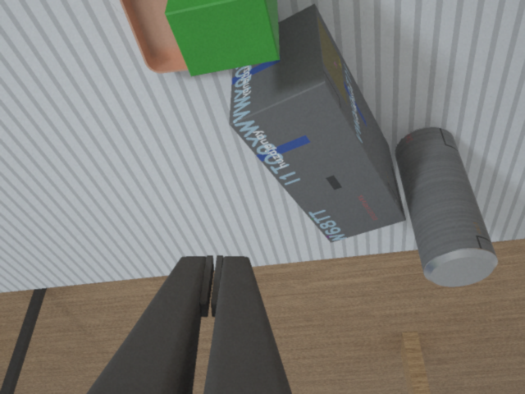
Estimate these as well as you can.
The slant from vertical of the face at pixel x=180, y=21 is 90°.
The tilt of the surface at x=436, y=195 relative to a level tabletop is 90°.
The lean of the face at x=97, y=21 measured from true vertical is 90°.
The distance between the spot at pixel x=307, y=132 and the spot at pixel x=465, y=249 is 0.14 metres.
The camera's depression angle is 39°.
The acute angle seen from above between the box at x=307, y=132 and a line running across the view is 60°.
